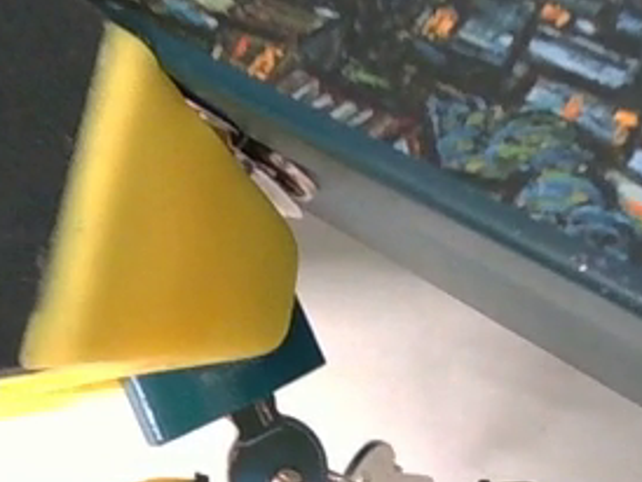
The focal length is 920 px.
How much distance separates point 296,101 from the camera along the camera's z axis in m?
0.103

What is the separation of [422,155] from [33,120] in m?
0.039

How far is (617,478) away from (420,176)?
0.086 m

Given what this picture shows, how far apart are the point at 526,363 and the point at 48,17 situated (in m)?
0.107

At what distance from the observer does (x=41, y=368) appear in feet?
0.262

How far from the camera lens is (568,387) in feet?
0.527

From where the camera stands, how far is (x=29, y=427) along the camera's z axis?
0.188 meters

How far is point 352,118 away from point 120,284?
0.101 feet

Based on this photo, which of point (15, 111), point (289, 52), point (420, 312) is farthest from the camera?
point (420, 312)

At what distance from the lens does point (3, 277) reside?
0.263ft

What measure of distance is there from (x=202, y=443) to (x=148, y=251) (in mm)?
93

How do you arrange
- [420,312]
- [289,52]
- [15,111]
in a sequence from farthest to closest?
1. [420,312]
2. [289,52]
3. [15,111]

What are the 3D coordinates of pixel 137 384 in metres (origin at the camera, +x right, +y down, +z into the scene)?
(-0.022, 0.017, 0.111)

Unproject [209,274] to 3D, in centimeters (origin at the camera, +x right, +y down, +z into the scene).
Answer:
(-1.2, 0.4, 10.3)

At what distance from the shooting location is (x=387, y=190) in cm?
9.8

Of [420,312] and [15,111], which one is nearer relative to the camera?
[15,111]

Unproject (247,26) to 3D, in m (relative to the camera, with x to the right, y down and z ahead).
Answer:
(-0.009, -0.025, 0.108)

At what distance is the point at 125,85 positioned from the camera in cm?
9.0

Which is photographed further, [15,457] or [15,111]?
[15,457]

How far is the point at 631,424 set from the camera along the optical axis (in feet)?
0.512

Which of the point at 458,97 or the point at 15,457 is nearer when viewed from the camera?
the point at 458,97

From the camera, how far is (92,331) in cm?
8.4
